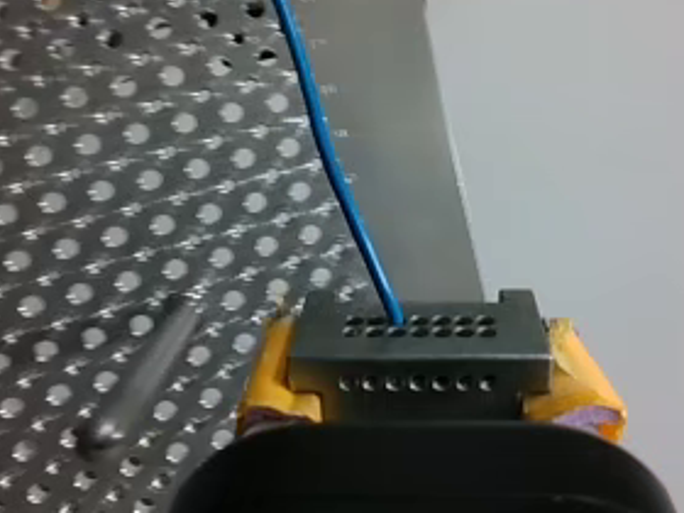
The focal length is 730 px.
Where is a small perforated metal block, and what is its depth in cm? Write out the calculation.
Pixel: (450, 365)
Edge pixels: (291, 355), (548, 355)
Apparent span = 548 − 291 = 257 px
Real span ≈ 4.0 cm
Depth = focal length × real span / apparent span = 730 × 4.0 / 257 = 11.4 cm
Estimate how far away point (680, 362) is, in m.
0.38
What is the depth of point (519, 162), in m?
0.37
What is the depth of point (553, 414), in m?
0.11
